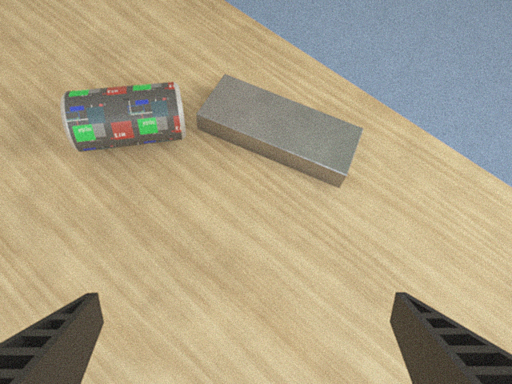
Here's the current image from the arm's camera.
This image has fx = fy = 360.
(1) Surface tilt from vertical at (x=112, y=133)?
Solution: 20°.
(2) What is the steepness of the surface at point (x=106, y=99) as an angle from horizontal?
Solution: 6°.
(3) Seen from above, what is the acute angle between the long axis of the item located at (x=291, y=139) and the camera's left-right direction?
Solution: 23°.
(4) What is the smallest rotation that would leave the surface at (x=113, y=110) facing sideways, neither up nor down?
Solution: 61°.
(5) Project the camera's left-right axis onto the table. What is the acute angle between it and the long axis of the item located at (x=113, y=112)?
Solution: 13°.
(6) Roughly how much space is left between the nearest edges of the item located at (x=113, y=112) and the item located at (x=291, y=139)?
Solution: 0.6in.
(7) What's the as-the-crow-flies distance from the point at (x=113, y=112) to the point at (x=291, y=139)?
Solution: 7.7in.
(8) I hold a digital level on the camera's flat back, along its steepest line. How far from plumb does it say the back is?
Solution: 60°.
